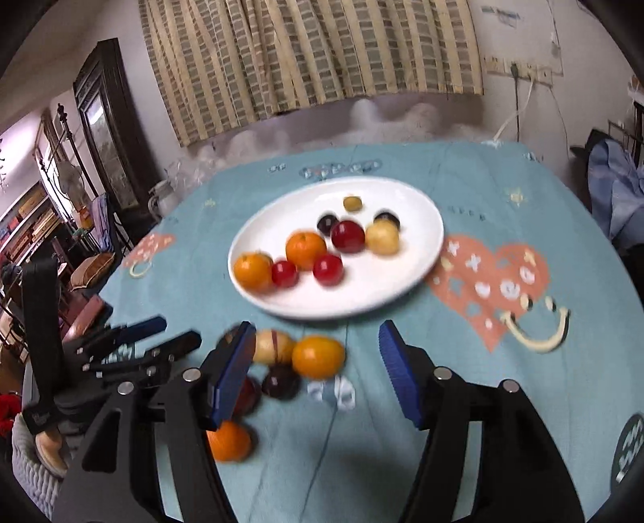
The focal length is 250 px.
Versus the tan fruit at (x=273, y=345), is the white oval plate at (x=374, y=280) further right or further left in the image?
=> right
From what you can see, is the yellow round fruit at (x=318, y=356) narrow enough to fit between fingers opened to 8.1 cm? Return a boolean.
=> true
Relative to the yellow round fruit at (x=318, y=356), where is the white oval plate at (x=374, y=280) along the camera's left/right, up/down and forward/back axes?
=> 5.7 cm to the right / 5.1 cm up / 7.3 cm forward
